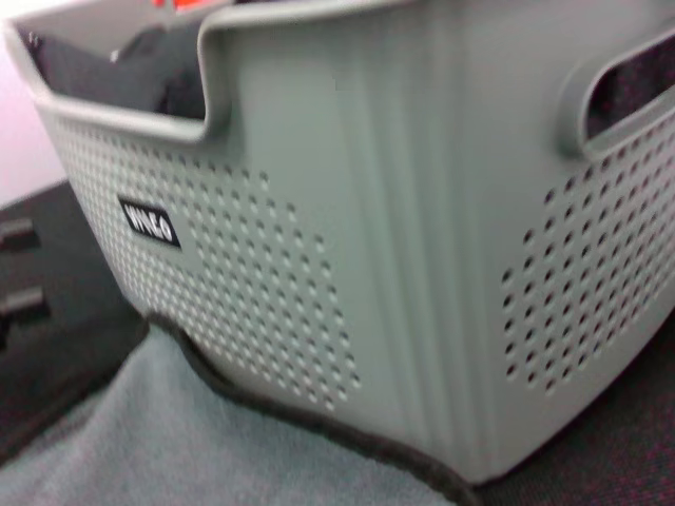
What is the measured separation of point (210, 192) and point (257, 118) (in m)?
0.058

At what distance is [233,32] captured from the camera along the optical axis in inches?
7.61

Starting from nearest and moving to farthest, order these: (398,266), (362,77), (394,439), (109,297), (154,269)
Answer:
(362,77) < (398,266) < (394,439) < (154,269) < (109,297)

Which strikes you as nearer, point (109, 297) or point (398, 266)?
point (398, 266)

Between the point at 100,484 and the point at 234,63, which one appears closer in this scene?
the point at 234,63

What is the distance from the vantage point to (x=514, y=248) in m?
0.209

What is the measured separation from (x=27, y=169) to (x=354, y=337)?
0.592 meters

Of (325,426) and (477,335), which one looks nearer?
(477,335)

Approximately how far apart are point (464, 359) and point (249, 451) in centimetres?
12.6

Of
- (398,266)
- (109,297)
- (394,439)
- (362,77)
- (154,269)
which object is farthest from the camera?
(109,297)

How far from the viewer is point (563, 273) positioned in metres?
0.233

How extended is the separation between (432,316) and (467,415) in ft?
0.169

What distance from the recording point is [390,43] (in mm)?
163

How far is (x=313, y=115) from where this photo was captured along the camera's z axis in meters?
0.190

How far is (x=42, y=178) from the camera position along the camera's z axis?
716 millimetres

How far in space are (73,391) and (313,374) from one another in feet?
0.547

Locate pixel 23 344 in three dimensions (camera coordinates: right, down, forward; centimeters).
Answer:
(-21.1, 5.9, 42.4)

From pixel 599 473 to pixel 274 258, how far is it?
0.156 meters

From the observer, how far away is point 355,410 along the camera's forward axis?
26.9 centimetres

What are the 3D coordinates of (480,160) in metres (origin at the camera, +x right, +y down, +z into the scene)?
(0.039, -0.027, 0.185)

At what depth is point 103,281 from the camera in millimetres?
483

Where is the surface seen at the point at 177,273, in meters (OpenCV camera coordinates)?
(-0.086, 0.010, 0.329)

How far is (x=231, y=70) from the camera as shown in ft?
0.669
